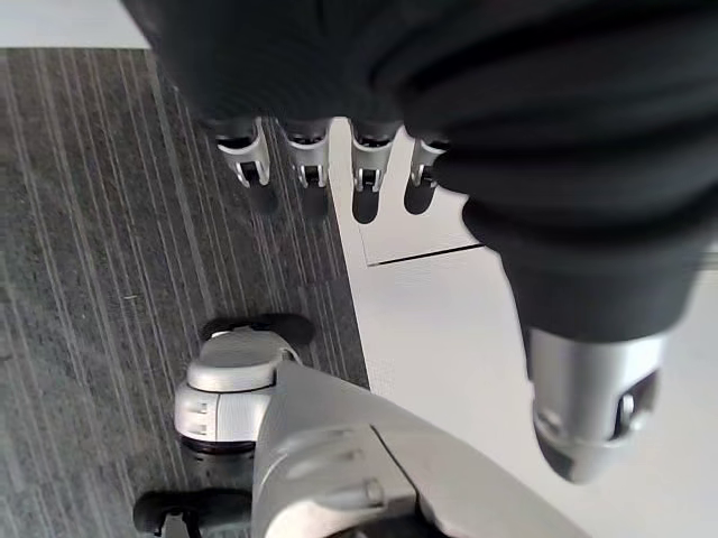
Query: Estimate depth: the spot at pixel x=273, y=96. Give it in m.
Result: 0.068 m
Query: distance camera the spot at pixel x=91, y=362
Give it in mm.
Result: 537 mm
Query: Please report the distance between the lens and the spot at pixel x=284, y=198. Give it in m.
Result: 0.648 m
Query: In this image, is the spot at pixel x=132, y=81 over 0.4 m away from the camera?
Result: Yep
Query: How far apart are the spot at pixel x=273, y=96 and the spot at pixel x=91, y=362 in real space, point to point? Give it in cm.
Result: 64.0 cm
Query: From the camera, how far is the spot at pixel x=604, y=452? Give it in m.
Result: 0.090 m
